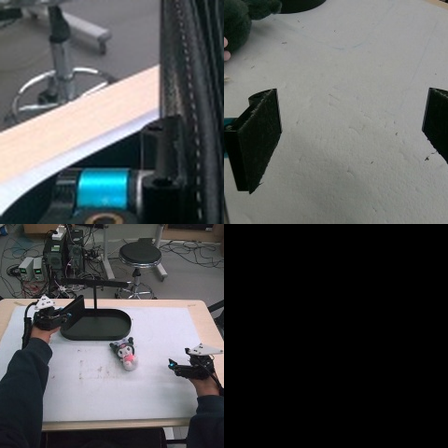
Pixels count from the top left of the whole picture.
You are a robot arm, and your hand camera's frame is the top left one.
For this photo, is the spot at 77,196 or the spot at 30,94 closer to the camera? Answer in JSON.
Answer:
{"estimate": "spot at 77,196"}
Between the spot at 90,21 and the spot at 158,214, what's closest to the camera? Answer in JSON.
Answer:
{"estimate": "spot at 158,214"}
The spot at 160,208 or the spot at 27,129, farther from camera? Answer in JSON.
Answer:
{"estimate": "spot at 27,129"}
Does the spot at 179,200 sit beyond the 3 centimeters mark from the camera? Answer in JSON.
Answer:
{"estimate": true}
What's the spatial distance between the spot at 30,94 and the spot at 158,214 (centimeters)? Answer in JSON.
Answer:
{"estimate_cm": 148.2}
